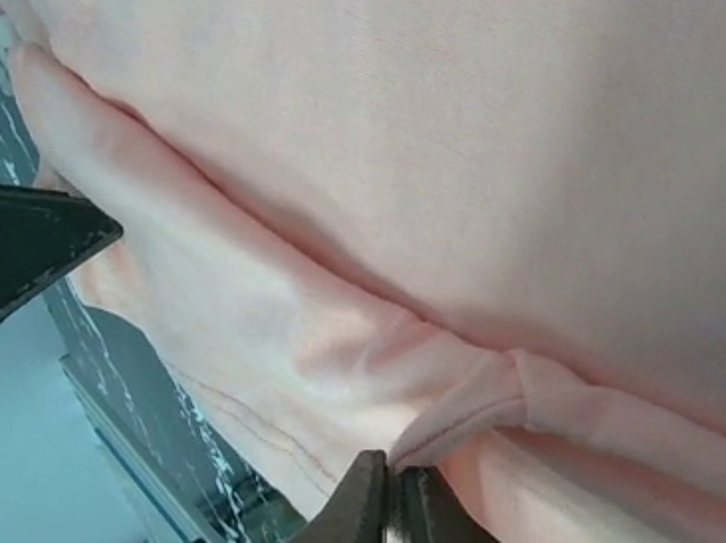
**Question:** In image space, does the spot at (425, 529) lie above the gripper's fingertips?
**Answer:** No.

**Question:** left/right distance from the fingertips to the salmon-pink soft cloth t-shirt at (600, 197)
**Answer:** Right 1.1in.

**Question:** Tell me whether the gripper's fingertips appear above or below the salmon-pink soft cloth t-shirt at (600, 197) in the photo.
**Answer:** Below.

